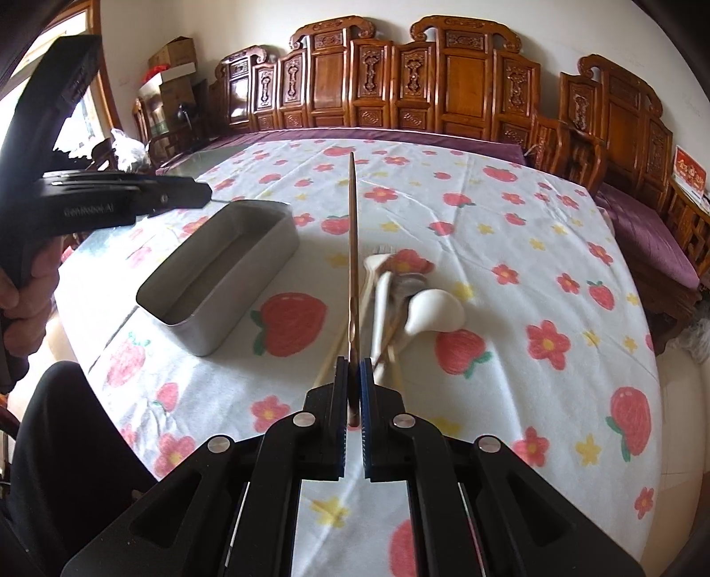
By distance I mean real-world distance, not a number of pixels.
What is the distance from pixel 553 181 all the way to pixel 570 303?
0.417 metres

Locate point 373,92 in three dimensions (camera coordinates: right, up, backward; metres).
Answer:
(0.100, 1.025, -1.065)

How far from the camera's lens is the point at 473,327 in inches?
9.58

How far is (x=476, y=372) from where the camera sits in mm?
213

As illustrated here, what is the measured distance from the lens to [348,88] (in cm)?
109.9

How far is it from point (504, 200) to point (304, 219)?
339 millimetres

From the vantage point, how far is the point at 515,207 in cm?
38.3

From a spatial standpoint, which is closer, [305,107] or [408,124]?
[408,124]

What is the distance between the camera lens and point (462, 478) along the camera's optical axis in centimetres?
6.3

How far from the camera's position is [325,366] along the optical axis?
23.1 centimetres

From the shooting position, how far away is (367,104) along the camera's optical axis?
1115mm

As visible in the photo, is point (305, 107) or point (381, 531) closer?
point (381, 531)

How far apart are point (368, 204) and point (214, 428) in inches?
14.25

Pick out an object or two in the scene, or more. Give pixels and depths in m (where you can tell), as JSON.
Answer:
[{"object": "long brown chopstick", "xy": [352, 248]}, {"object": "white ceramic spoon", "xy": [432, 310], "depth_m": 0.233}]

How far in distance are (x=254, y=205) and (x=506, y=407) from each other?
38.1cm

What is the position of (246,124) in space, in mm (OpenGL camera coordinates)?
(-713, 1166, -1453)

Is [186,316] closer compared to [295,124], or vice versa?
[186,316]

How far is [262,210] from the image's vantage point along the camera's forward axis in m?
0.350
